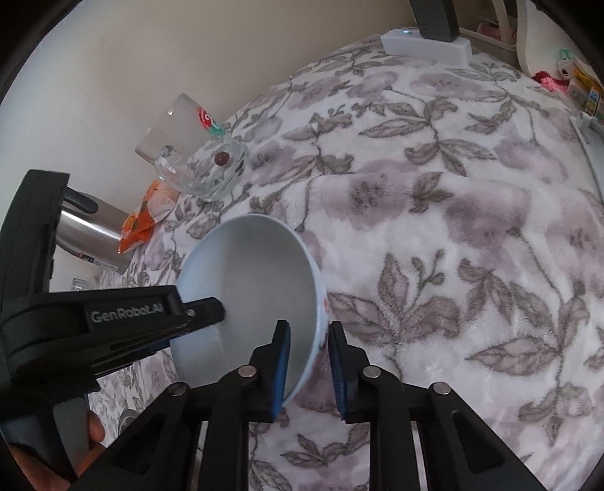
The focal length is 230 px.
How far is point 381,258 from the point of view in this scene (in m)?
0.135

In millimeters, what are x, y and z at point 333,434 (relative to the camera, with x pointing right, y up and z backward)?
(16, -103, -114)

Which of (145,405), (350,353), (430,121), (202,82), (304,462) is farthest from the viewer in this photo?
(202,82)

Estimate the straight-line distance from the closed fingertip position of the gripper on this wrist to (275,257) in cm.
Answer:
4.7

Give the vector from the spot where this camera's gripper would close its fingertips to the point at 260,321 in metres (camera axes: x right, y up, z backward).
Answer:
(-0.030, 0.001, -0.012)

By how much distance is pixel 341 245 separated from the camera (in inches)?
5.94

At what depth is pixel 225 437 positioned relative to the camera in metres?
0.046

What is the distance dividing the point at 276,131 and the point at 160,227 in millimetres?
227

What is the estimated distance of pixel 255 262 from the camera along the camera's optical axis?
146 millimetres

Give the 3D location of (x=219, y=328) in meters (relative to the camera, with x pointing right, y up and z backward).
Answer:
(-0.061, -0.044, -0.151)

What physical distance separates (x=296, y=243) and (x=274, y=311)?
0.046 metres

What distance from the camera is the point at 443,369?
0.321ft

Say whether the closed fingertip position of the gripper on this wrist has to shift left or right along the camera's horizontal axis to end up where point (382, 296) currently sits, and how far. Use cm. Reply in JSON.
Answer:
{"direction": "right", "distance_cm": 4.3}

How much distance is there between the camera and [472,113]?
12.5cm

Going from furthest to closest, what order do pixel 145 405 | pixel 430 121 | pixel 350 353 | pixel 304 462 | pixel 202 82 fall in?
pixel 202 82
pixel 145 405
pixel 430 121
pixel 304 462
pixel 350 353

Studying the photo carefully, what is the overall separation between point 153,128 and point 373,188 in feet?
0.664

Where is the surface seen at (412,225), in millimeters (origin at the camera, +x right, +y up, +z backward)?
(65, 25, -131)

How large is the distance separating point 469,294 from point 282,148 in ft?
0.676

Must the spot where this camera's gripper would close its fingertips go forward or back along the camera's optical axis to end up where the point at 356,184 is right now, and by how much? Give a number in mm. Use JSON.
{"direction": "forward", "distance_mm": 22}

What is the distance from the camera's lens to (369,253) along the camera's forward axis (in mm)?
140

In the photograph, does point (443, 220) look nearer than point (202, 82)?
Yes

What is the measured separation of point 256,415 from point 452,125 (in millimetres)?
219

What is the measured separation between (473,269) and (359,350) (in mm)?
80

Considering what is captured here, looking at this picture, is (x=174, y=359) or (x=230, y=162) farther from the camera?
(x=230, y=162)

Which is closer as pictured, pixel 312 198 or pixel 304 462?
pixel 304 462

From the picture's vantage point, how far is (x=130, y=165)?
346 mm

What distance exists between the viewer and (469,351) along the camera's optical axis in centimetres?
9.4
